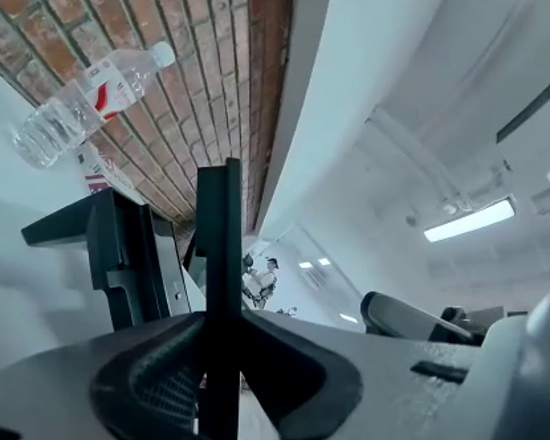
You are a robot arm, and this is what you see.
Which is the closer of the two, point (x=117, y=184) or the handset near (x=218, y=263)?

the handset near (x=218, y=263)

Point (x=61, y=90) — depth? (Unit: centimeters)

11.7 centimeters

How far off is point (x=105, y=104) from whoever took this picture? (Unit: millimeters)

150 millimeters

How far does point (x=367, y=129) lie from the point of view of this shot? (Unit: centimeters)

213.1 centimeters

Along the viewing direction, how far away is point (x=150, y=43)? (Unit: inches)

10.6 inches

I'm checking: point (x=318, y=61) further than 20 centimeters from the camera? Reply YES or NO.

YES

